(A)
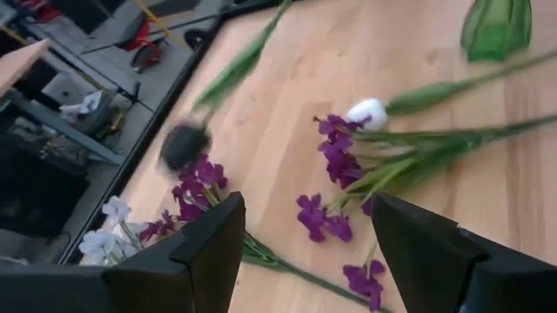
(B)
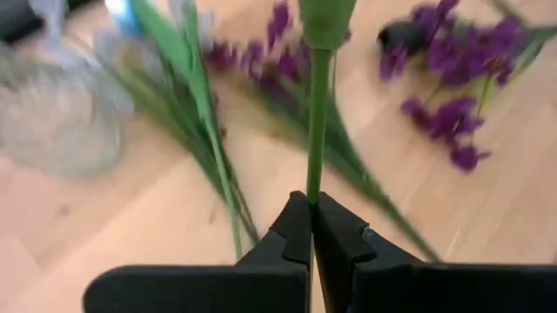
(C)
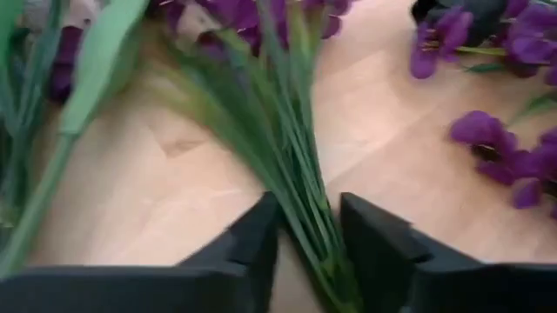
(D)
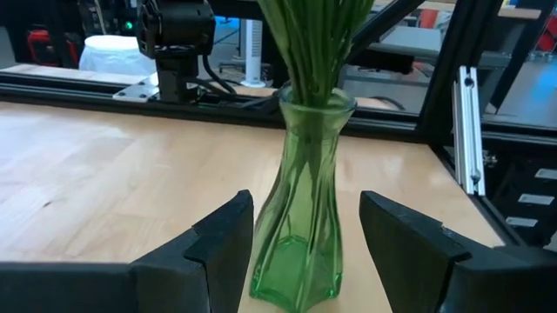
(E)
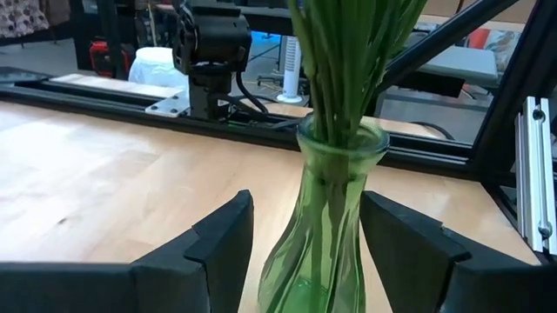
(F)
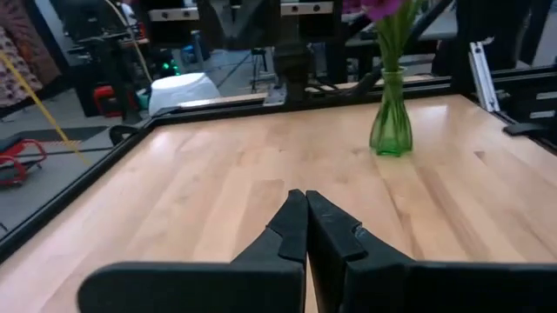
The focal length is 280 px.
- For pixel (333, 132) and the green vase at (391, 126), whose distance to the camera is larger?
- pixel (333, 132)
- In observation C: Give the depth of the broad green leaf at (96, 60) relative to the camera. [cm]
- 9.8 cm
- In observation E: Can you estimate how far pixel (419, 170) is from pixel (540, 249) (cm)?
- 13.3 cm
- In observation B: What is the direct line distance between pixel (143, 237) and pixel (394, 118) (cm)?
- 24.3 cm
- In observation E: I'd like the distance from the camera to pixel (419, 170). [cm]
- 34.5 cm
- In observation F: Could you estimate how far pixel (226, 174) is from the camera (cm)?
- 46.4 cm
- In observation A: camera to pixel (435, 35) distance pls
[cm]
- 37.1 cm
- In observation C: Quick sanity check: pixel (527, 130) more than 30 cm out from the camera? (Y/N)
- N
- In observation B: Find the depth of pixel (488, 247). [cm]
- 22.9 cm
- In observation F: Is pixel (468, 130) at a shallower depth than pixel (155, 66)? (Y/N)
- Y
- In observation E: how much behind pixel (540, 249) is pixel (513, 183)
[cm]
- 8.3 cm
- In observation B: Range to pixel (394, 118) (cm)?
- 26.9 cm
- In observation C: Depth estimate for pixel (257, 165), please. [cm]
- 10.7 cm
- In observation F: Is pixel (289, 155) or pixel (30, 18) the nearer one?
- pixel (289, 155)
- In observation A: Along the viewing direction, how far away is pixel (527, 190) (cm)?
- 23.5 cm
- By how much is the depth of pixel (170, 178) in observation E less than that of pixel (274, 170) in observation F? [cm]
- 16.4 cm
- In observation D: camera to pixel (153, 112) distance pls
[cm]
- 39.6 cm
